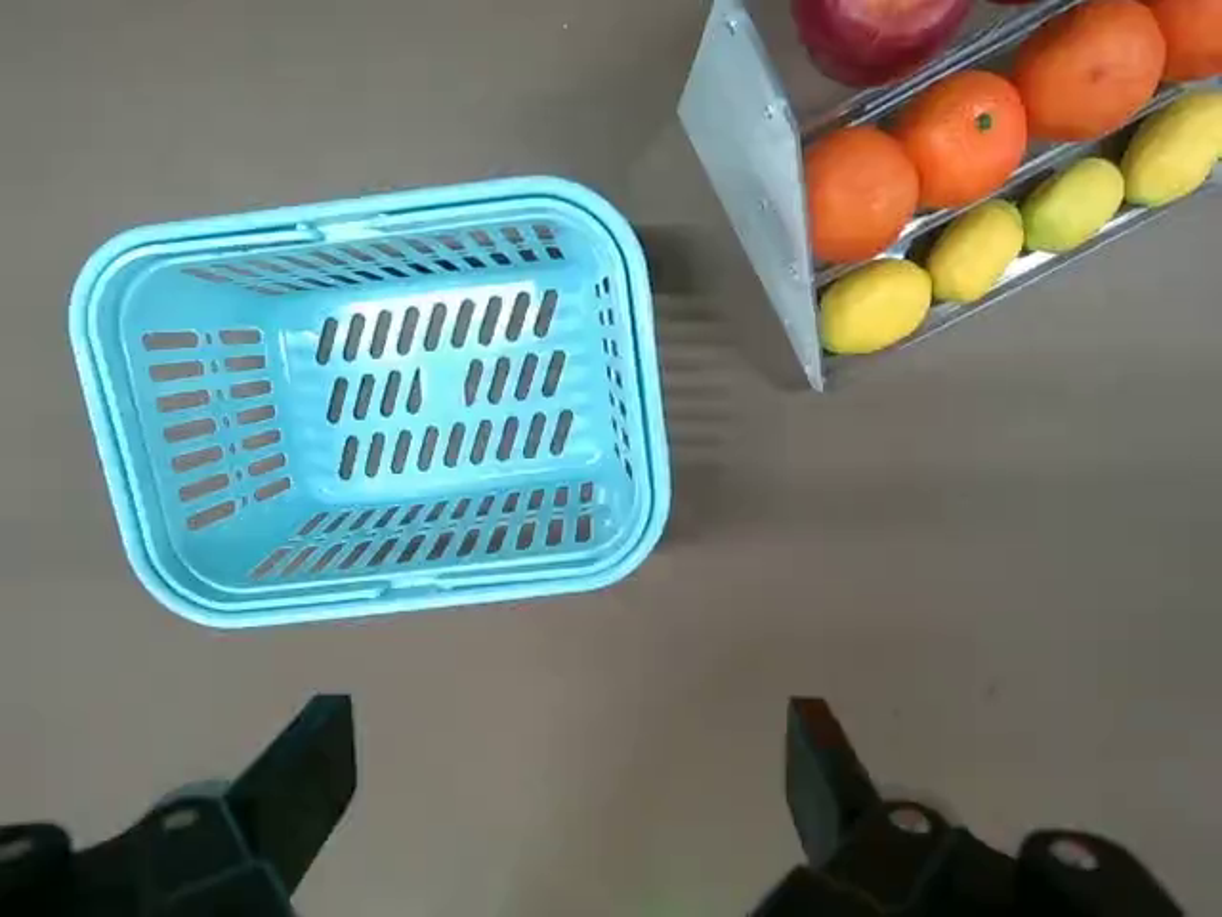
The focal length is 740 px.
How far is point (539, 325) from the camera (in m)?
0.584
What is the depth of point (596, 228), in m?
0.397
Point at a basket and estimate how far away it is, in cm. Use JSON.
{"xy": [640, 383], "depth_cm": 41.5}
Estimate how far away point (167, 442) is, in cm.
45.6
